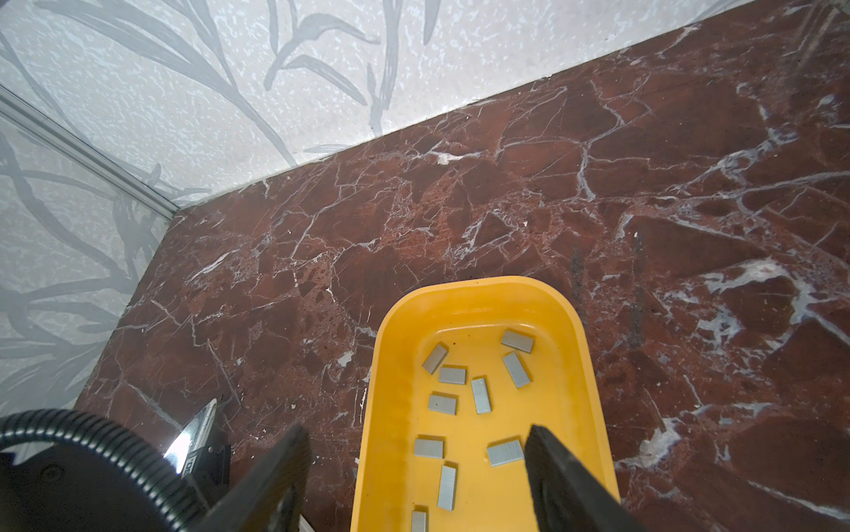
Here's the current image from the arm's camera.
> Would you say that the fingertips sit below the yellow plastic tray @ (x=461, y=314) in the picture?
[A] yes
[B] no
[A] yes
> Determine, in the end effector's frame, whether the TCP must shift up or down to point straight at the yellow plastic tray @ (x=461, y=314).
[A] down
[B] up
[A] down
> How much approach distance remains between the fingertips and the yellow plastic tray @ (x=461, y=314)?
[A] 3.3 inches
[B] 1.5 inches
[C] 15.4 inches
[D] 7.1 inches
[D] 7.1 inches
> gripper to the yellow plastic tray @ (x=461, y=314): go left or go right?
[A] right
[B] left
[A] right
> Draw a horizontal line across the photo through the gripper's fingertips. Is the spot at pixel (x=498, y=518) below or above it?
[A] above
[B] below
[B] below
